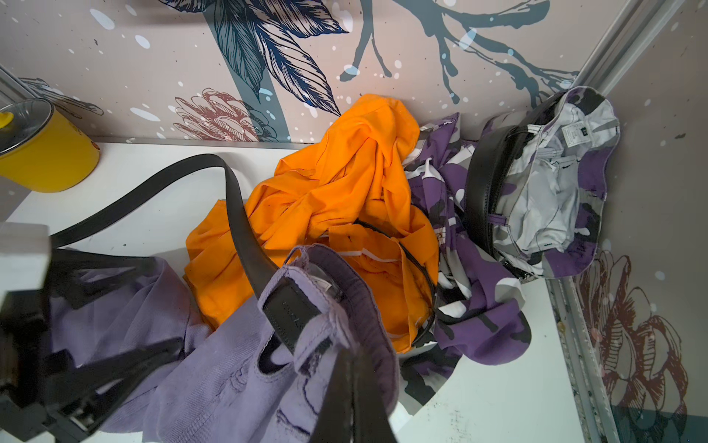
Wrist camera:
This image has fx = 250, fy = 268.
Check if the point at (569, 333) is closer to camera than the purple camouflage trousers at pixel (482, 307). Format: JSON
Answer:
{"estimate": false}
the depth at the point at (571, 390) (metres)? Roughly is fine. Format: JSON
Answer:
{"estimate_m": 0.34}
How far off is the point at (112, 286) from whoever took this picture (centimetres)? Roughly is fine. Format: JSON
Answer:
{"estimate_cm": 27}
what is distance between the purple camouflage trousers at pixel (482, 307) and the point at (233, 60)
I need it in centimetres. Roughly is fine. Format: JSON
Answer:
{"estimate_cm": 58}
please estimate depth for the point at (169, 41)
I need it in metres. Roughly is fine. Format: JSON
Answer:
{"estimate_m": 0.47}
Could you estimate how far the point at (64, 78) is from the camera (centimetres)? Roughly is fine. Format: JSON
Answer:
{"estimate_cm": 57}
